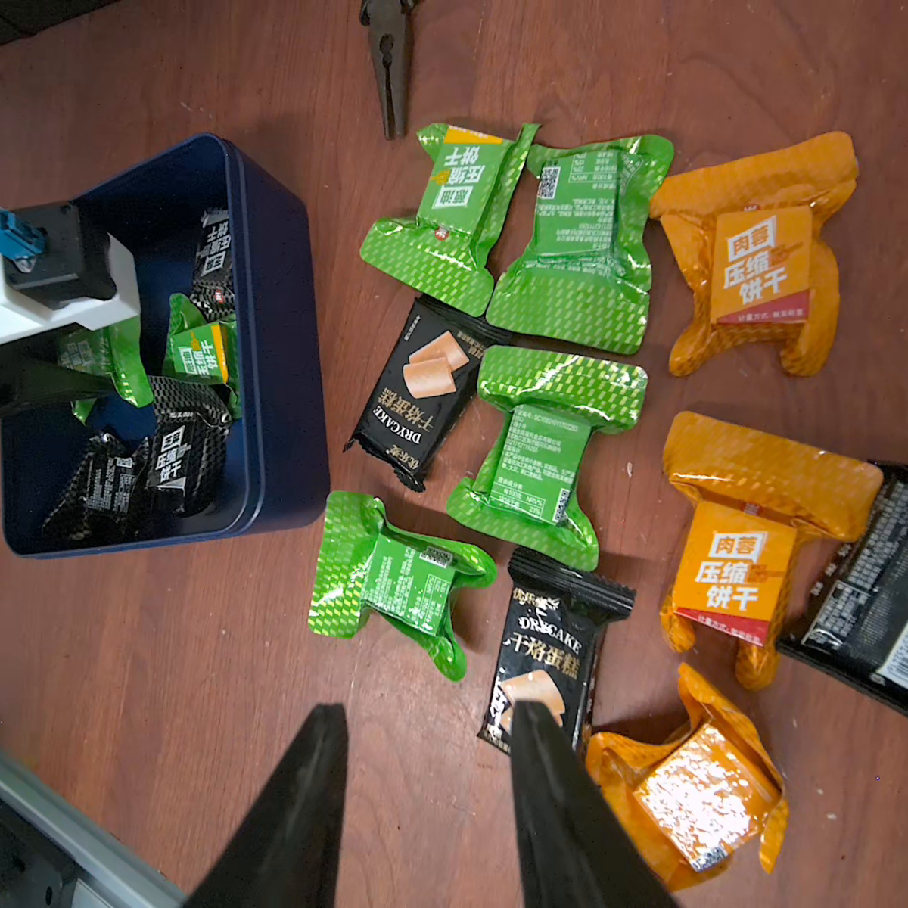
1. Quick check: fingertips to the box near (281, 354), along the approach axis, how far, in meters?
0.179 meters.
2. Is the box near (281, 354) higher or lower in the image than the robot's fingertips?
Higher.
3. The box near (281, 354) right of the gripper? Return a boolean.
False
